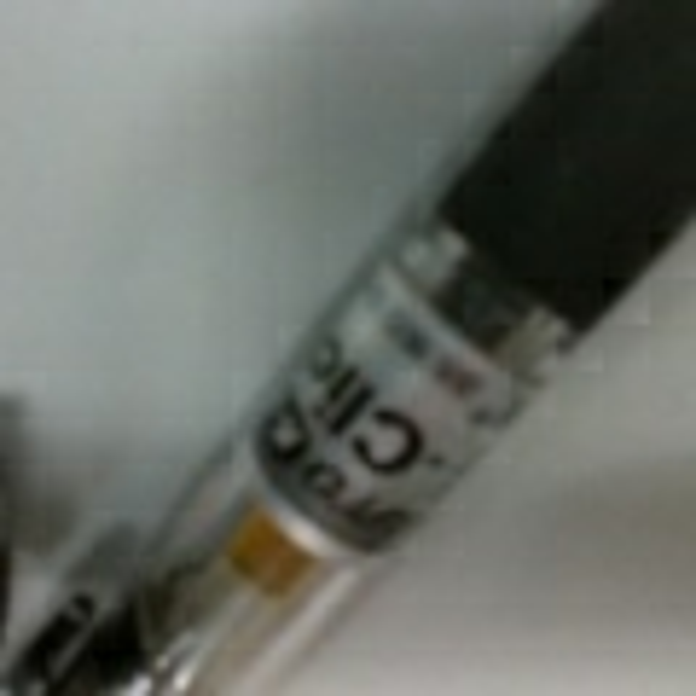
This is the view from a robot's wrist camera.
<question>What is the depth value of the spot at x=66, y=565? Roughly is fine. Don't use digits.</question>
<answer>Seven centimetres</answer>
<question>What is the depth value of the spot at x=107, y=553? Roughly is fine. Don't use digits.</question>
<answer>Six centimetres</answer>
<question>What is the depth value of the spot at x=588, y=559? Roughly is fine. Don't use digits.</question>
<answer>Seven centimetres</answer>
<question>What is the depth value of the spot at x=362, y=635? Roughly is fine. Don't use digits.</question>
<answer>Seven centimetres</answer>
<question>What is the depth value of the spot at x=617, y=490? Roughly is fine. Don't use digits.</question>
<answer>Six centimetres</answer>
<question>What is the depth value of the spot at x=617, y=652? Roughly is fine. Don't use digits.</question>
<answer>Seven centimetres</answer>
